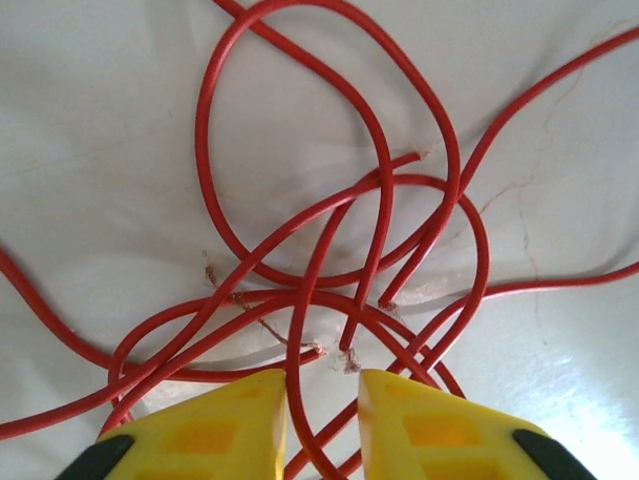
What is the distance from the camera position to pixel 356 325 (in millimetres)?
121

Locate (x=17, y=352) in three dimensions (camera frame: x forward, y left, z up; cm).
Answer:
(10.4, 7.7, -2.9)

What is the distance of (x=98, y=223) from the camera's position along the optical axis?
0.102 metres

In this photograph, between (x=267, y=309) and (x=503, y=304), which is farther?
(x=503, y=304)

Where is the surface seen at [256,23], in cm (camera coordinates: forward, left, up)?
(9.9, 1.5, 5.2)

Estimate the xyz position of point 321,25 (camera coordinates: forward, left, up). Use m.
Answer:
(0.104, -0.001, 0.054)

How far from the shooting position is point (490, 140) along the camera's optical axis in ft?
0.397

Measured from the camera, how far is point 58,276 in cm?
10.2

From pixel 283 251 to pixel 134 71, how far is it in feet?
0.189

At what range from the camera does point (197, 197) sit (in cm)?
10.6

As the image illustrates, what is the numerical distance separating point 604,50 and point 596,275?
0.073 metres

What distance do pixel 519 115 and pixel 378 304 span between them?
0.232 feet

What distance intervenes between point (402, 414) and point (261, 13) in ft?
0.306

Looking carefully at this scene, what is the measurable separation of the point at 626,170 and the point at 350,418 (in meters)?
0.121

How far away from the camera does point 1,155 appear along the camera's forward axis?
0.094m

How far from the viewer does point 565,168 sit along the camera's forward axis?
0.131m

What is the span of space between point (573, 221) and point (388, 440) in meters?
0.110

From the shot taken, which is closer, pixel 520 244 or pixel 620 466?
pixel 520 244

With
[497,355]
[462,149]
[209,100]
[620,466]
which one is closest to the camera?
[209,100]

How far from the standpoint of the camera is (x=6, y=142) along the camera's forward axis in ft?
0.306

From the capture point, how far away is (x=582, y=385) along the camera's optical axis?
154 millimetres

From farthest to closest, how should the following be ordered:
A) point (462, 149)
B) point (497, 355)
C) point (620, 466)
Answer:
point (620, 466) > point (497, 355) > point (462, 149)
